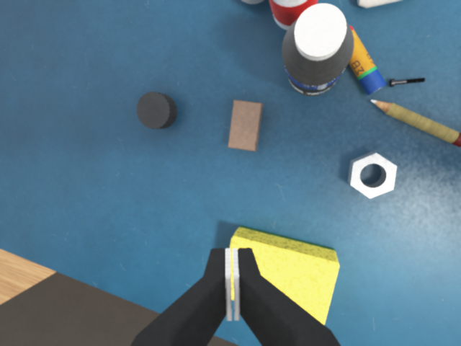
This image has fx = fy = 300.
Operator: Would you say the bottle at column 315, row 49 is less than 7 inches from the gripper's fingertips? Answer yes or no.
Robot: yes
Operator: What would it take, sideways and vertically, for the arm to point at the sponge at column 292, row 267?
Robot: right 2.5 inches, down 3.7 inches
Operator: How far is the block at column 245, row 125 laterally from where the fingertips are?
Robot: right 0.7 inches
